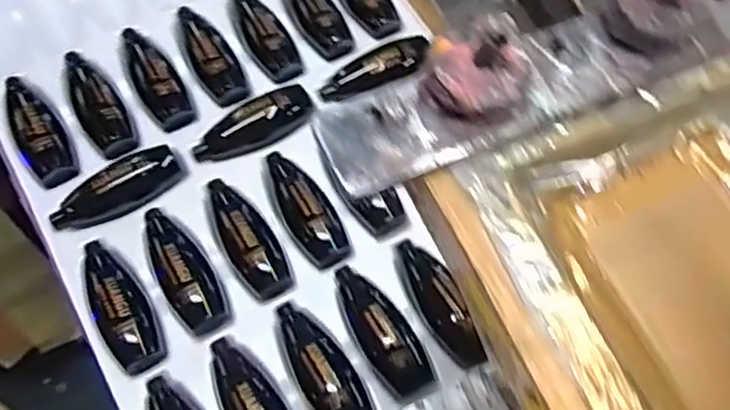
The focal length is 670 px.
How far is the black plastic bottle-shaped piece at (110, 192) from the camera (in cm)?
51.3
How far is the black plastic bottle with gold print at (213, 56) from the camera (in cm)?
57.0
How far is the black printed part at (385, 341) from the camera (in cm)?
47.0
